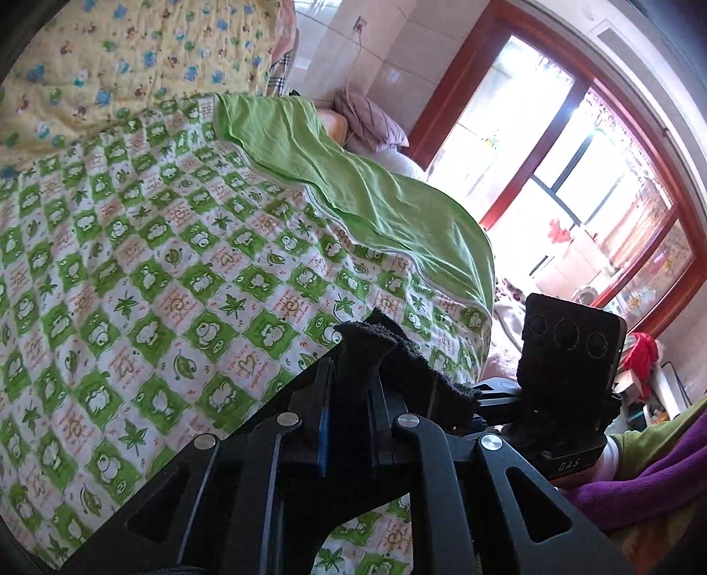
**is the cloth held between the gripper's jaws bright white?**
no, it's black.

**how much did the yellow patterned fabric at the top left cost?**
i can't tell its price from a photo.

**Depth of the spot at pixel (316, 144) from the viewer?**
I'd say 56 cm.

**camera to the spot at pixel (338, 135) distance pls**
Approximately 127 cm.

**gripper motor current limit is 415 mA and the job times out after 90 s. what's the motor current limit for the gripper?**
415 mA

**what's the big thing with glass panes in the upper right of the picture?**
it's a glass door with a reddish-brown wooden frame.

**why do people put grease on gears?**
grease cuts friction and wear so the gears run smoothly and last longer.

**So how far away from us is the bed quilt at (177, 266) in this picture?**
26 cm or so.

